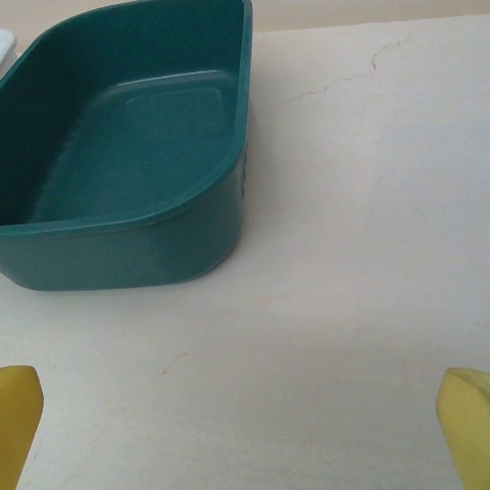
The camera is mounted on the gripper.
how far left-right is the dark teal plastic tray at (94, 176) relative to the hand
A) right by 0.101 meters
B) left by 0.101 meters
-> B) left by 0.101 meters
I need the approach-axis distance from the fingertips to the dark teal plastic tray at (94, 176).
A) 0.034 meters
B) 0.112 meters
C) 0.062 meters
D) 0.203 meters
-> D) 0.203 meters
